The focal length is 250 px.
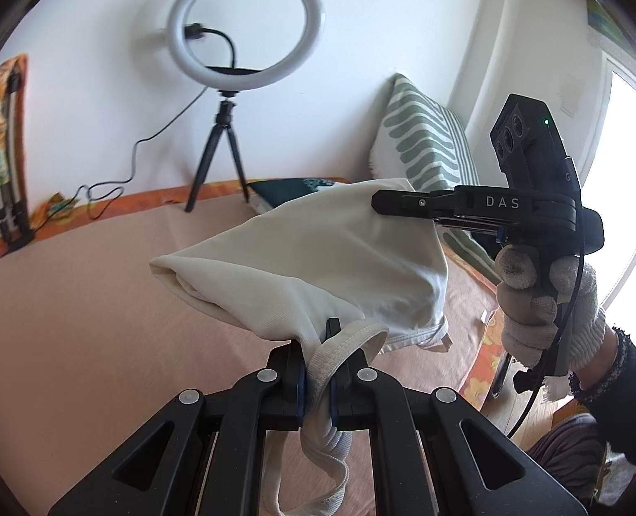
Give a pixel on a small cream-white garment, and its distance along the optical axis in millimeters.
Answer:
(321, 266), 164 millimeters

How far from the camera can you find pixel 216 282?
11.8cm

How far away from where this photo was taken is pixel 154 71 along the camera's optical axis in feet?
0.915

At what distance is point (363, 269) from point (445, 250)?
49.3cm

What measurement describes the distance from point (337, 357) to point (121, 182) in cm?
50.9

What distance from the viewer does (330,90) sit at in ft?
1.817

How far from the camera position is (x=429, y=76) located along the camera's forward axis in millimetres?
731

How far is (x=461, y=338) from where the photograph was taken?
32.7cm

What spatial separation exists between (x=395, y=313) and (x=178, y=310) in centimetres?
21.4

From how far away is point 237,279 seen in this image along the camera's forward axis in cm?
12.0

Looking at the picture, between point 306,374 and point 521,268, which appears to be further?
point 521,268

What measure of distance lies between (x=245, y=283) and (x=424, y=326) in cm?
14.7

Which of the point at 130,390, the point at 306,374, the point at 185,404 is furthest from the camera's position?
the point at 130,390

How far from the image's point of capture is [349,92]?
59.4cm

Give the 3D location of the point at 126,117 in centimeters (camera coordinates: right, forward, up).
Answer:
(-33.6, 29.9, 24.9)

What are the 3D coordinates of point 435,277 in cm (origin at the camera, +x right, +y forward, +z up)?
(9.5, 19.0, -1.6)

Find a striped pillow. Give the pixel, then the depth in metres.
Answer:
(424,139), 0.652 metres

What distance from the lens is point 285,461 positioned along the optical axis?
153 millimetres

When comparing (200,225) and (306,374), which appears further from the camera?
(200,225)

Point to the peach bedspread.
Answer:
(94, 316)
